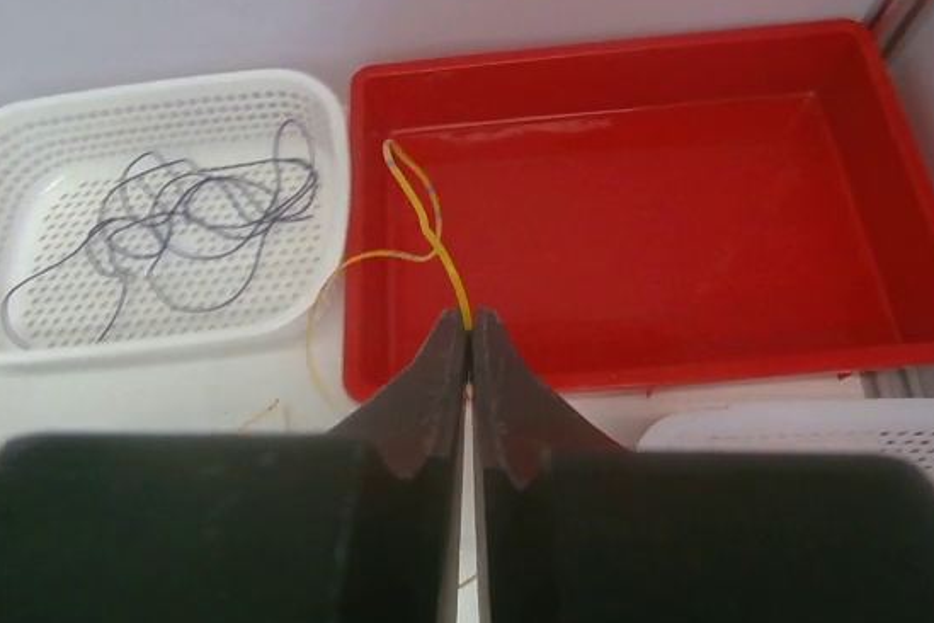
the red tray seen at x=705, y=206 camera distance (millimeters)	568
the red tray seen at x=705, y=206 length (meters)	0.43
